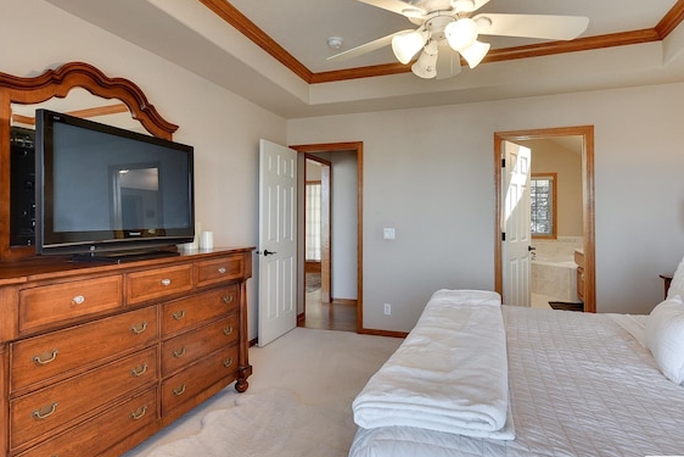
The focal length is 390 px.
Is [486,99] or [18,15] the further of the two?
[486,99]

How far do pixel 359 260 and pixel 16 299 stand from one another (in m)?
3.22

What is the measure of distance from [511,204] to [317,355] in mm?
2513

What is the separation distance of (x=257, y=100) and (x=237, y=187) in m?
0.91

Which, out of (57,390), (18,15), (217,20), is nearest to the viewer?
(57,390)

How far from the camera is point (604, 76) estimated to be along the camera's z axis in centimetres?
321

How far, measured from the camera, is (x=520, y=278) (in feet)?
13.7

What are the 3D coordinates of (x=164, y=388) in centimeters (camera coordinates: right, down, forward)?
(-100, 90, 221)

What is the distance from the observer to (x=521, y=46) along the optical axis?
320 cm

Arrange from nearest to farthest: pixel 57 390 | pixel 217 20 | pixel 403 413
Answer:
pixel 403 413 → pixel 57 390 → pixel 217 20

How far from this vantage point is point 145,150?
2.36 meters

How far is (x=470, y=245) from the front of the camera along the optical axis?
3970mm

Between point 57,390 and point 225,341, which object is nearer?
point 57,390

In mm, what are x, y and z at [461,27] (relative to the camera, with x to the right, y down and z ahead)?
(527, -883, 1676)

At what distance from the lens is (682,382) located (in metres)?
1.44

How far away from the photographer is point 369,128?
14.1ft

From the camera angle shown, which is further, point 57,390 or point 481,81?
point 481,81

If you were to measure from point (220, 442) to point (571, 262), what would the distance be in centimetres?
607

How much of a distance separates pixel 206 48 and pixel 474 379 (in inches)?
103

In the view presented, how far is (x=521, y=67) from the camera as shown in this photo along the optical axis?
334cm

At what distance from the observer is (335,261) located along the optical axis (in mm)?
5937

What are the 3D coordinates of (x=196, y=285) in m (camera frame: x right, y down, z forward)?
(-0.90, 0.35, 2.41)

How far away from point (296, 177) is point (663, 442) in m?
4.04
